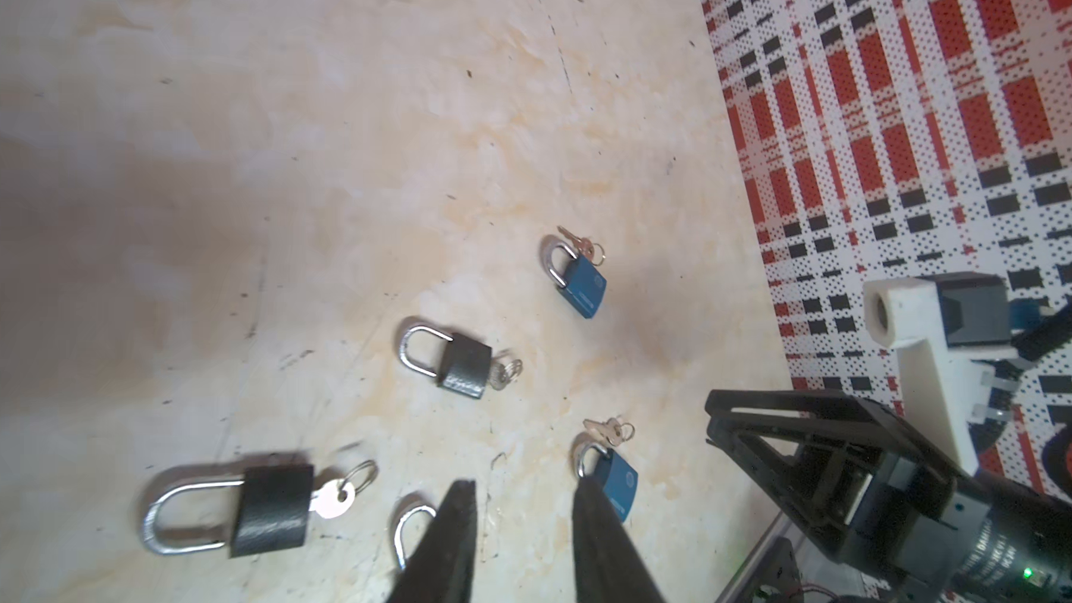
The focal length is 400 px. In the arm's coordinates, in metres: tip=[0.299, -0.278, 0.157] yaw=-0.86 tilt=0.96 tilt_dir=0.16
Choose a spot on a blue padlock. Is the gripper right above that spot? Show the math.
Blue padlock: pixel (616, 475)
Where the gripper would land: (347, 456)
Error right in the picture ~ 0.192 m
Error up in the picture ~ -0.023 m
Picture right, in the arm's axes = (cos(yaw), sin(yaw)) = (cos(-0.86), sin(-0.86)) = (0.652, -0.758)
Picture up, in the arm's axes = (-sin(yaw), cos(yaw)) = (0.758, 0.652)
Move = error right * picture right + error up * picture up = 0.192 * (0.652, -0.758) + (-0.023) * (0.758, 0.652) = (0.108, -0.161) m
Target = tip + move = (0.299, -0.278) + (0.108, -0.161) = (0.407, -0.439) m
Length of the move = sqrt(0.108**2 + (-0.161)**2) = 0.194 m
Lined up (within 0.02 m)? 0.194 >= 0.02, so no
